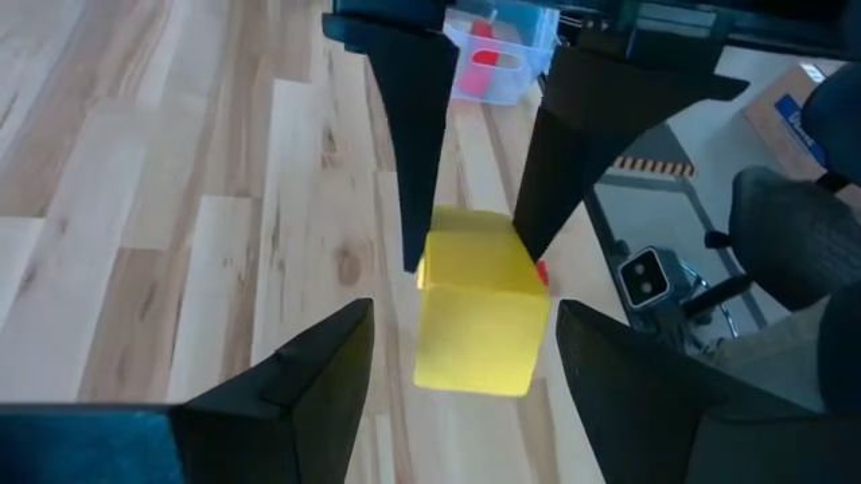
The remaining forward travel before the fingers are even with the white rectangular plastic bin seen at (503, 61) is 39.4 centimetres.
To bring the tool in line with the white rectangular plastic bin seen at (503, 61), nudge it right.
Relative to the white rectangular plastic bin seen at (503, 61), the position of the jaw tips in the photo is lower.
